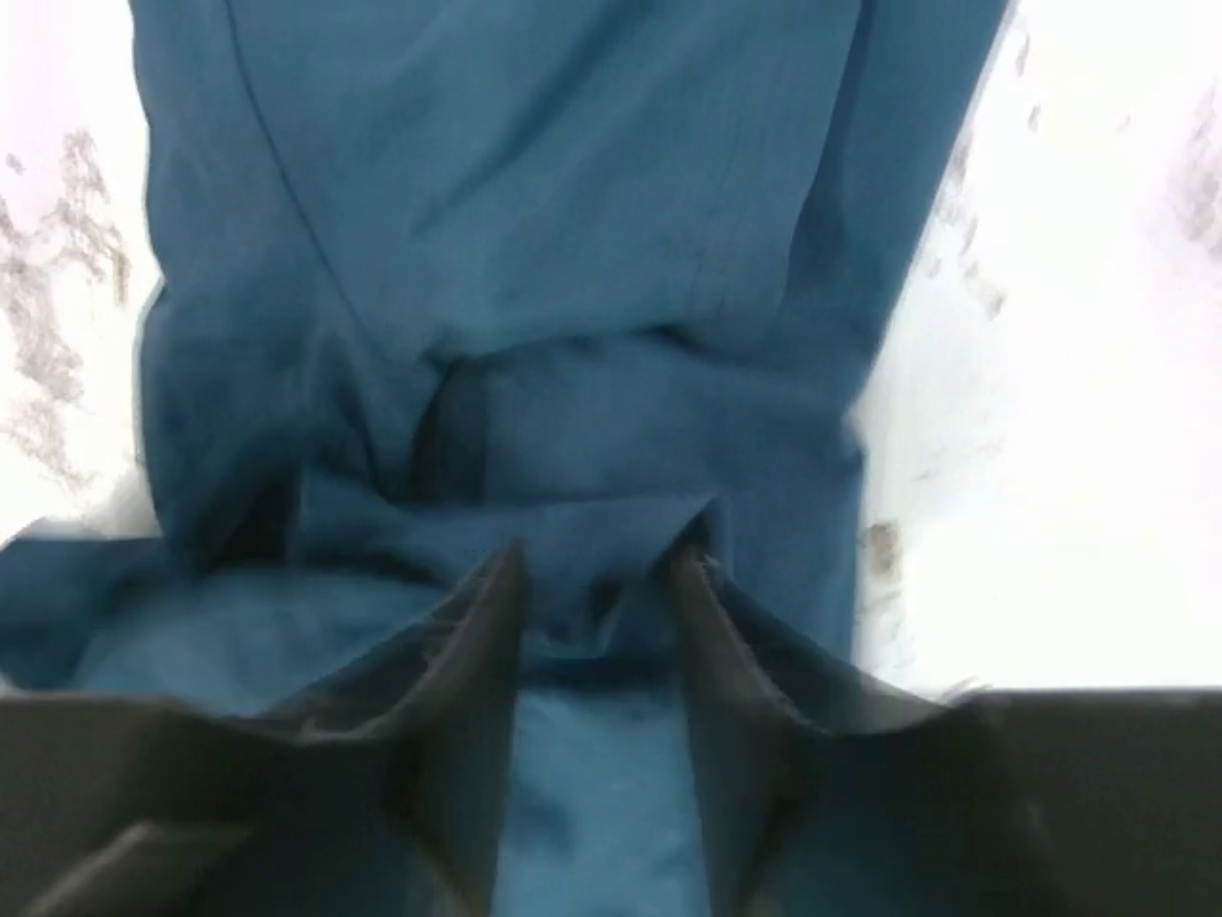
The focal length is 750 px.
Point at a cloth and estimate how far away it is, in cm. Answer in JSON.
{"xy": [537, 272], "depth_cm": 16.8}
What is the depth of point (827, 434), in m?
0.172
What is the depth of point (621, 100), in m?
0.164
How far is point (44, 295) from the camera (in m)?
0.258
